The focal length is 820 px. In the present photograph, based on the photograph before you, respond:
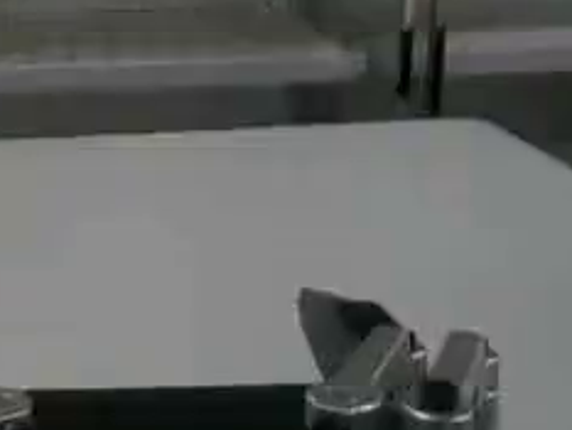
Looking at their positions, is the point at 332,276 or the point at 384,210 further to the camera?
the point at 384,210

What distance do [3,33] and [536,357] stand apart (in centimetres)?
112.9

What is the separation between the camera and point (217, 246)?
1.447ft

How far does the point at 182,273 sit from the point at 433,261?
0.421 ft

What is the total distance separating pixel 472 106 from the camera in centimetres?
162.6

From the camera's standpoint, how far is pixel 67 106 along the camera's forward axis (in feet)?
4.721

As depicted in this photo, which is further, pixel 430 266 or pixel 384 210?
pixel 384 210

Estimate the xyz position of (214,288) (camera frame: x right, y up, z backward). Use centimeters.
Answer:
(-3.6, -3.5, -39.9)

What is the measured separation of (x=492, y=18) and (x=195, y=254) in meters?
1.170

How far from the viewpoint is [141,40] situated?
124.7 cm

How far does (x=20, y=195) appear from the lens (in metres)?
0.492

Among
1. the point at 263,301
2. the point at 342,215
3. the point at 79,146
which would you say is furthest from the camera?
the point at 79,146

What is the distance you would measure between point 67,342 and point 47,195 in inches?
6.84

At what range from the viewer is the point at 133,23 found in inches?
53.41

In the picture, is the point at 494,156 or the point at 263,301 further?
the point at 494,156

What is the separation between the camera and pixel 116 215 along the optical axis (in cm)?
47.6

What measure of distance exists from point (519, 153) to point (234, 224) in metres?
0.243

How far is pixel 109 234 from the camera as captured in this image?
17.70 inches

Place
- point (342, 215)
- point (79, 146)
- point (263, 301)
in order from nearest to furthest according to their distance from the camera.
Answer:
1. point (263, 301)
2. point (342, 215)
3. point (79, 146)

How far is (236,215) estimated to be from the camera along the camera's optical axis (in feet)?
1.596

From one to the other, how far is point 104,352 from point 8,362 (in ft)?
0.131

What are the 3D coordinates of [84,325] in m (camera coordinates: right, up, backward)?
(-0.090, -0.049, -0.358)

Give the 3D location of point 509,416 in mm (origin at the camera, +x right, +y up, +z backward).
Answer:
(78, -72, -324)
